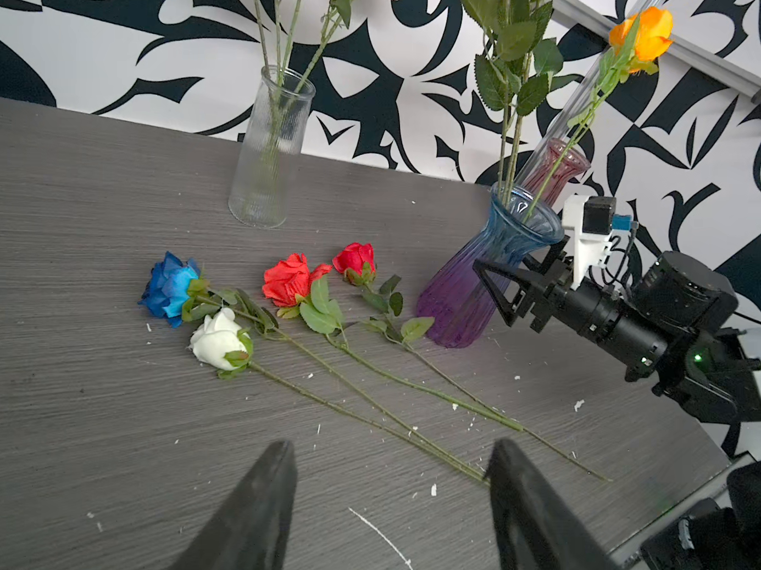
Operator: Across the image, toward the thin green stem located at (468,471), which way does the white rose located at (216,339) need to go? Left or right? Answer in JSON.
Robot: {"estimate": "right"}
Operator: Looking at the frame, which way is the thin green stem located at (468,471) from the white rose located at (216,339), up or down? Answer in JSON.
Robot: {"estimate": "down"}
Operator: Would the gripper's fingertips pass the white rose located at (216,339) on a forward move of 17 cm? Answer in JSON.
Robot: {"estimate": false}
